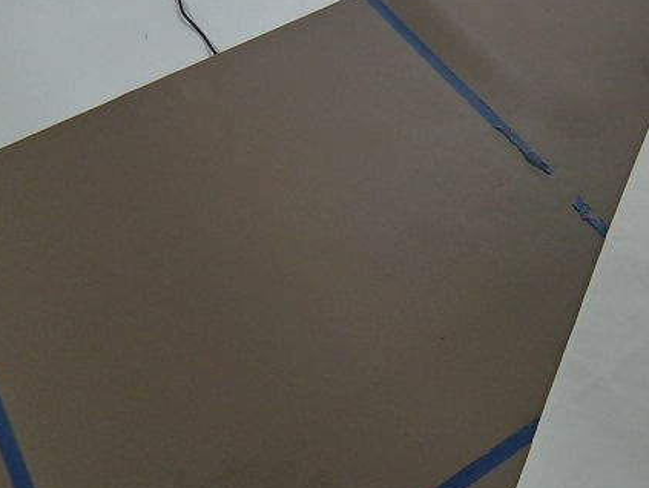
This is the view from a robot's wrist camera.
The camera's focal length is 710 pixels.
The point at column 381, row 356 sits 0.46m from the camera.
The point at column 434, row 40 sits 0.61m from the camera.
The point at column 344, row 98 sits 0.58m from the camera.
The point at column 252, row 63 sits 0.61m from the camera.
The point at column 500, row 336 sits 0.46m from the camera.
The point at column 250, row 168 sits 0.55m from the camera.
